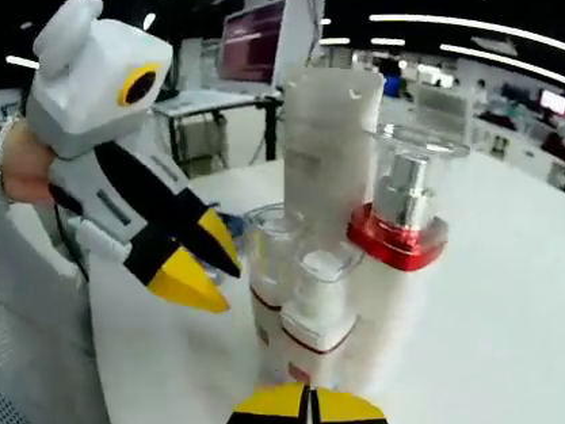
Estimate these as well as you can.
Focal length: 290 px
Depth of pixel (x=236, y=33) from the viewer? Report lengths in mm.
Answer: 729 millimeters.
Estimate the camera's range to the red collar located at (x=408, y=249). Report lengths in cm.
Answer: 10.0 centimeters.
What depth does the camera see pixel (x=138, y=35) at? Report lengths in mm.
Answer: 118 millimeters.
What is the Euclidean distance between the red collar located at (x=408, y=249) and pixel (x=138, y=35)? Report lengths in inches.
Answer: 6.6 inches.
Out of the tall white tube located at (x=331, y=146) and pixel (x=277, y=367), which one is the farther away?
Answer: Pixel (x=277, y=367).
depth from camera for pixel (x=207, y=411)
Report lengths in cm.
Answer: 15.3 centimeters.
